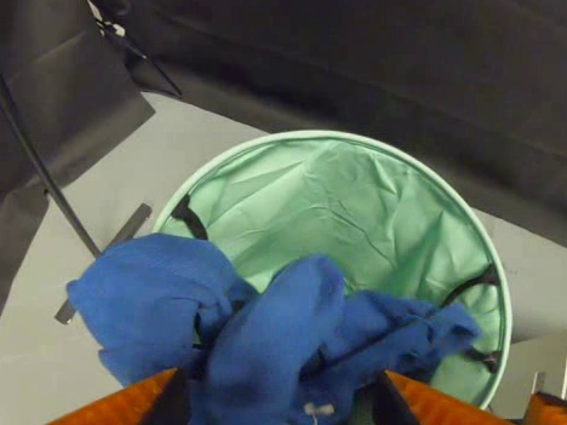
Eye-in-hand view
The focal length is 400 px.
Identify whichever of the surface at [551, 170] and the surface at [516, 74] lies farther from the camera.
the surface at [551, 170]
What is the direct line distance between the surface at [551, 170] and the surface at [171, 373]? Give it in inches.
36.8 in
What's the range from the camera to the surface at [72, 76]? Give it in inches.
27.1 in
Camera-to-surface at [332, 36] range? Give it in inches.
26.0 in
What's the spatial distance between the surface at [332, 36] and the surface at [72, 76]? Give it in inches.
21.4 in
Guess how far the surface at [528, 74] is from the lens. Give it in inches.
23.1 in
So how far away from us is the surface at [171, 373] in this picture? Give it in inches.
5.7 in
